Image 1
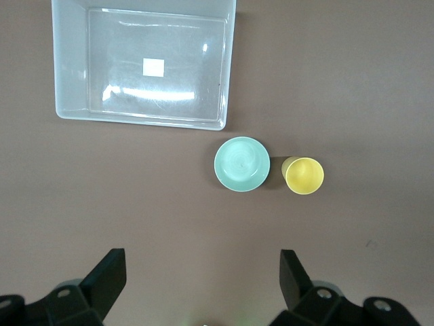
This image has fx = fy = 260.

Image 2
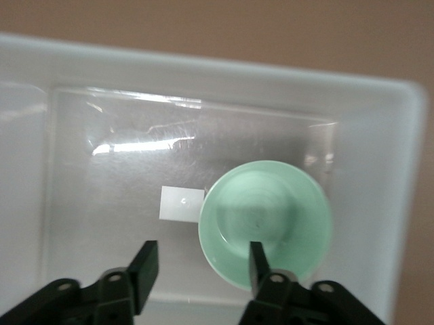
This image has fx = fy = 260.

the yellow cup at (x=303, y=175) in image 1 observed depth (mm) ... 576
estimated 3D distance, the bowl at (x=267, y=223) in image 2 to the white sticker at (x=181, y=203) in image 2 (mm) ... 94
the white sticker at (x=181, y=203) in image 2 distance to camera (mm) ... 277
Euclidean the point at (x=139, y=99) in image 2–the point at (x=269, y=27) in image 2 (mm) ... 151
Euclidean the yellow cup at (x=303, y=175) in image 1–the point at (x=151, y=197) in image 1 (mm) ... 352
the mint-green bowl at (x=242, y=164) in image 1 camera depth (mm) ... 605
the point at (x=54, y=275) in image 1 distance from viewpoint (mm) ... 657
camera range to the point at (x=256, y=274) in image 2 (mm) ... 126
